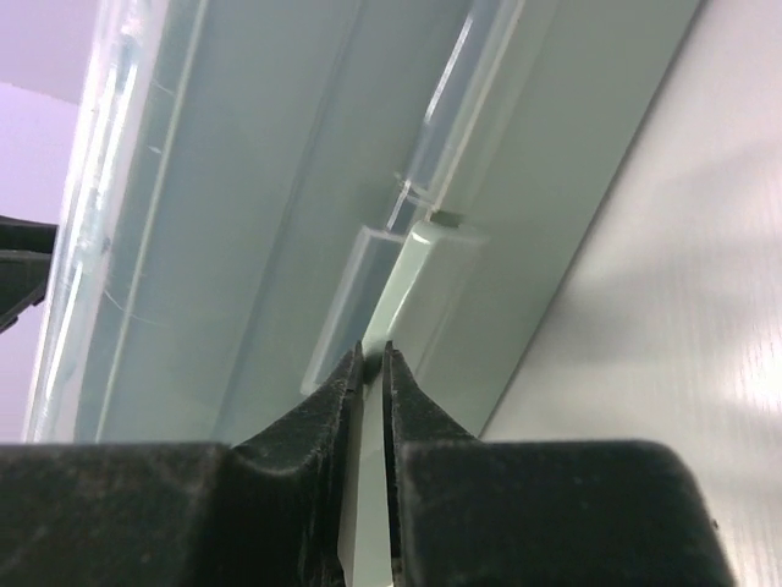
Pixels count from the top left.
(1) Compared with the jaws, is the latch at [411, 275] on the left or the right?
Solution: right
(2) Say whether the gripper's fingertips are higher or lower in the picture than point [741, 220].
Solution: lower
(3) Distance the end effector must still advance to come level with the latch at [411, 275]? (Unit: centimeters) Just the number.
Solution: 3.7
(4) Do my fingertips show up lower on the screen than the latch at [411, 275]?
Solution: yes
